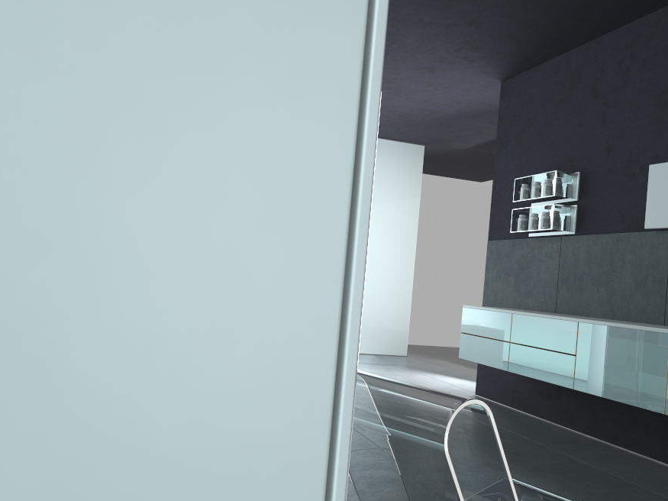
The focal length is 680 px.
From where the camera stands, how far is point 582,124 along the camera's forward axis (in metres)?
6.67

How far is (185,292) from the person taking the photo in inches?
26.4

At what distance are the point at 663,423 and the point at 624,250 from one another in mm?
1504

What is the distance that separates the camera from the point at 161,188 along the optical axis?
0.67 m

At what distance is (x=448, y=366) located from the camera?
11.0 metres

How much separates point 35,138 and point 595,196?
20.9ft

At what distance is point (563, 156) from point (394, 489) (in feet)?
17.4

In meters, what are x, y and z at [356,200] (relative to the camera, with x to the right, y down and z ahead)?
(0.02, -0.05, 0.74)

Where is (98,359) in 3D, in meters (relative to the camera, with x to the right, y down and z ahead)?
(-0.22, 0.10, 0.64)

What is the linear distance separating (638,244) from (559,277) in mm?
1079

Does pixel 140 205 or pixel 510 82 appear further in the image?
pixel 510 82

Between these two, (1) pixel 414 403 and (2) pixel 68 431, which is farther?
(1) pixel 414 403

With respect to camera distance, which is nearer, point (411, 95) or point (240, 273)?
point (240, 273)

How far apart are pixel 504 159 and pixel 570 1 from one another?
94.0 inches

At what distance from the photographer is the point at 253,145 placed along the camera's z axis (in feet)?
2.28

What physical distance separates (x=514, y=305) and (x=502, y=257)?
2.01ft

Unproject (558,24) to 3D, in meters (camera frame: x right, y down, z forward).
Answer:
(2.10, -2.11, 6.37)

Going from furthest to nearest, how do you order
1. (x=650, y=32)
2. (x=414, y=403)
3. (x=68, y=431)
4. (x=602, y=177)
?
(x=602, y=177) > (x=650, y=32) > (x=414, y=403) > (x=68, y=431)

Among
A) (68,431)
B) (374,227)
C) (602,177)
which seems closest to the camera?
(68,431)

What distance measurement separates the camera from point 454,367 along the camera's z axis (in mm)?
10997

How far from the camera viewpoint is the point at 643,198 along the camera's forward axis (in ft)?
18.9

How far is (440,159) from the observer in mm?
13384

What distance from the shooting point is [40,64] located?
635 millimetres
